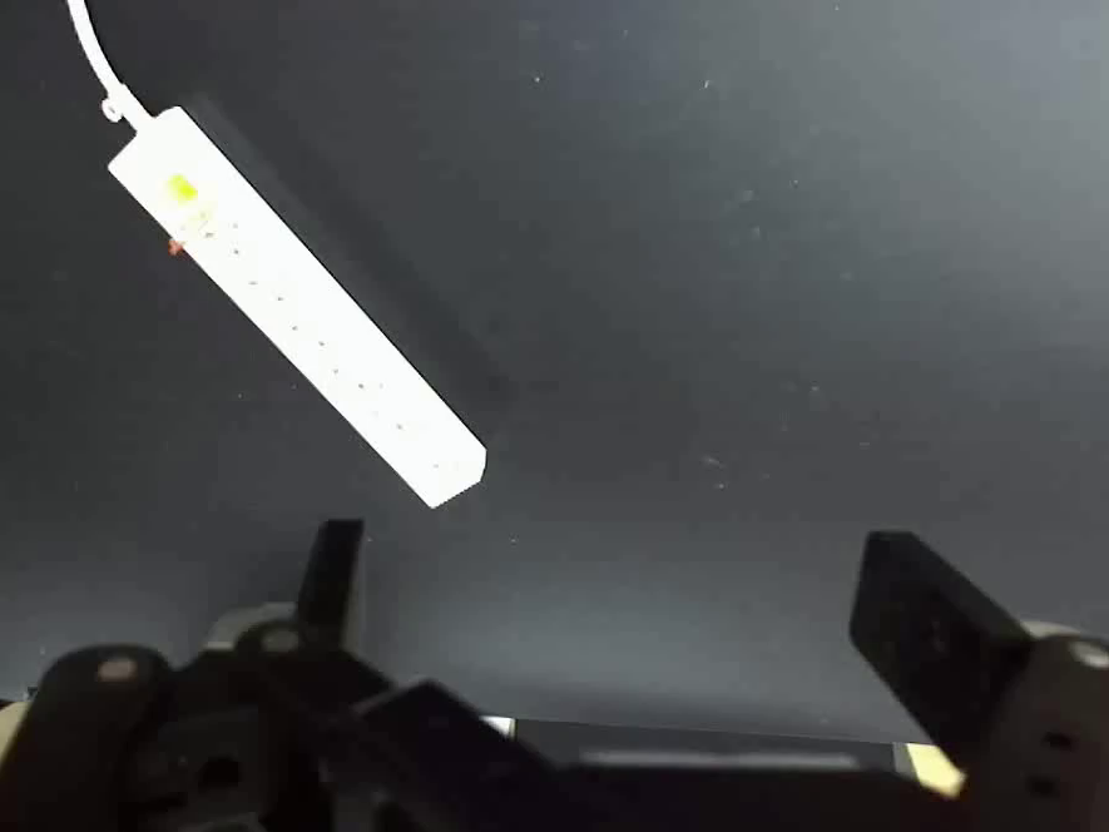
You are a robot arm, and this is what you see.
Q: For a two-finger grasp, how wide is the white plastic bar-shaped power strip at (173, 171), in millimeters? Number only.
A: 62
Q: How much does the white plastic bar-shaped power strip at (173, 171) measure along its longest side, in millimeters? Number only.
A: 333
